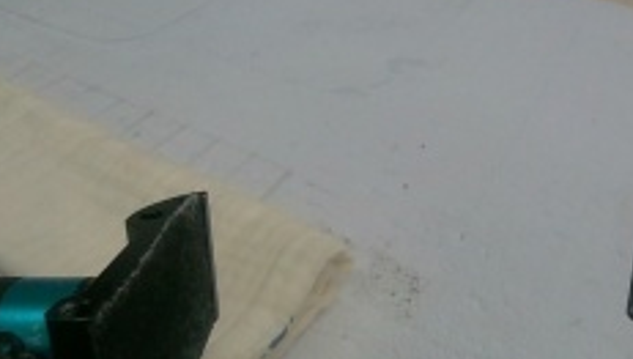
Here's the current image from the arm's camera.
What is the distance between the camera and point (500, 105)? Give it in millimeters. approx. 293 mm
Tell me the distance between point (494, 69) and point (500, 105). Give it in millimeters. approx. 35 mm
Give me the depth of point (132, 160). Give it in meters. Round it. approx. 0.22 m
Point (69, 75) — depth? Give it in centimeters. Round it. approx. 31 cm
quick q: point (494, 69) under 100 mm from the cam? no
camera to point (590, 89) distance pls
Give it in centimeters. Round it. approx. 31 cm
